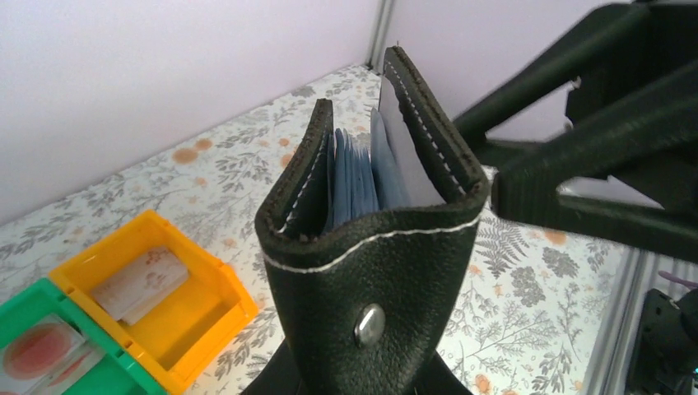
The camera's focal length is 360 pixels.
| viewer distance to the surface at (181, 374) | 14 inches. |
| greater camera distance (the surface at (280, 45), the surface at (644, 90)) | The surface at (280, 45). |
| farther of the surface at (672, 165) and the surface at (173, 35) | The surface at (173, 35). |
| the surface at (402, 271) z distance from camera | 2 inches. |
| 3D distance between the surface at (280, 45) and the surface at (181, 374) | 22 inches. |
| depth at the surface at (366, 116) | 30 inches. |
